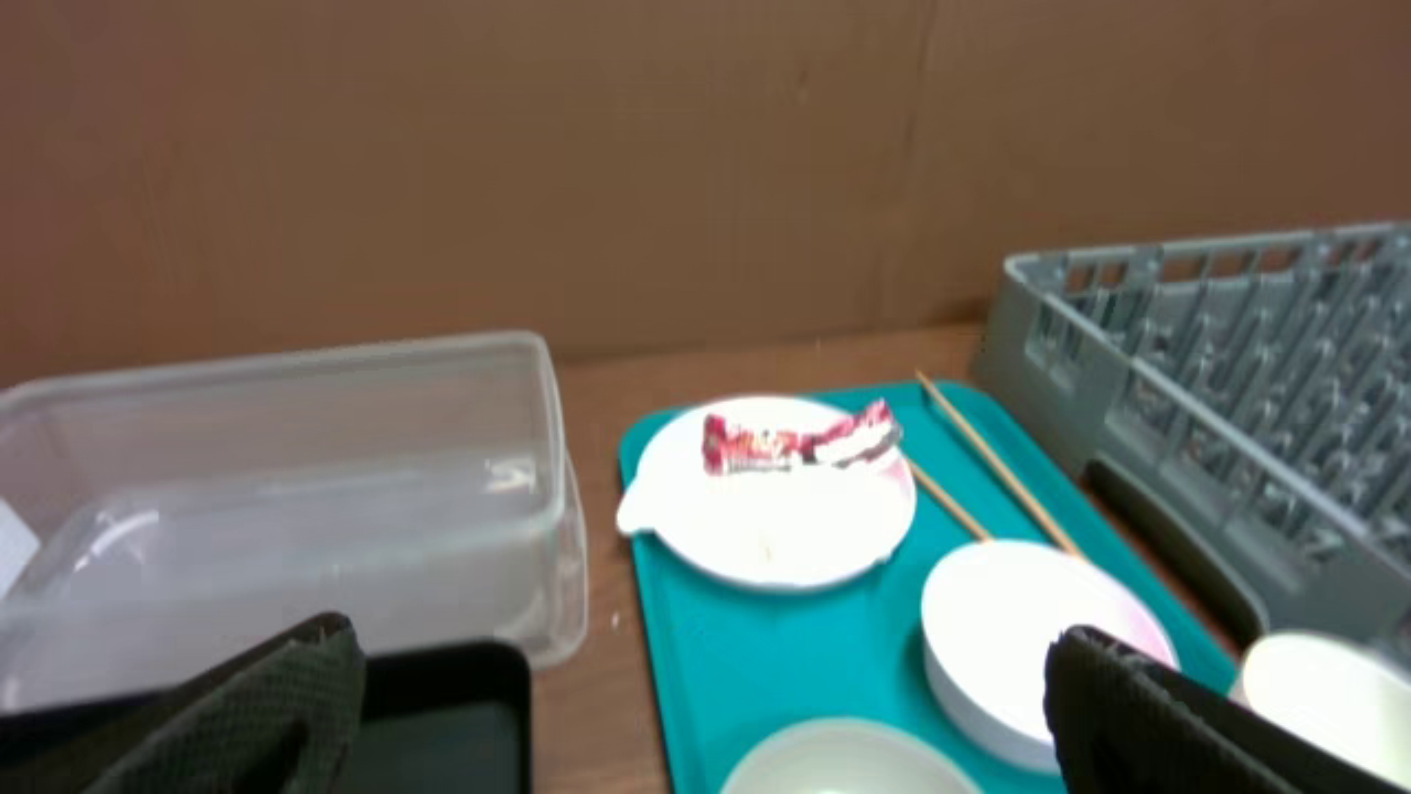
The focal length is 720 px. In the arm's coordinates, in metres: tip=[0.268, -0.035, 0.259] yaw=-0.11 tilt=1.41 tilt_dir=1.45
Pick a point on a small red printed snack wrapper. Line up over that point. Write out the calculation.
Small red printed snack wrapper: pixel (737, 448)
Going straight down, the gripper lands: below the image
Offset right in the image: about 0.029 m
Offset up in the image: about 0.319 m
Image right, in the arm's axes = (cos(yaw), sin(yaw)) = (cos(-0.11), sin(-0.11)) = (0.994, -0.110)
Image up, in the arm's axes = (-sin(yaw), cos(yaw)) = (0.110, 0.994)
Move = offset right * image right + offset up * image up = 0.029 * (0.994, -0.110) + 0.319 * (0.110, 0.994) = (0.064, 0.314) m
New position = tip + move = (0.268, -0.035) + (0.064, 0.314) = (0.332, 0.279) m
Length of the move = sqrt(0.064^2 + 0.314^2) = 0.320 m
Already lined up (within 0.02 m)? 0.320 >= 0.02, so no
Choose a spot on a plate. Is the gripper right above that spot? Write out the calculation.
Plate: pixel (781, 530)
Going straight down, the gripper lands: below the image
Offset right in the image: about 0.057 m
Offset up in the image: about 0.272 m
Image right, in the arm's axes = (cos(yaw), sin(yaw)) = (cos(-0.11), sin(-0.11)) = (0.994, -0.110)
Image up, in the arm's axes = (-sin(yaw), cos(yaw)) = (0.110, 0.994)
Move = offset right * image right + offset up * image up = 0.057 * (0.994, -0.110) + 0.272 * (0.110, 0.994) = (0.087, 0.264) m
New position = tip + move = (0.268, -0.035) + (0.087, 0.264) = (0.355, 0.229) m
Length of the move = sqrt(0.087^2 + 0.264^2) = 0.278 m
Lined up (within 0.02 m)? 0.278 >= 0.02, so no
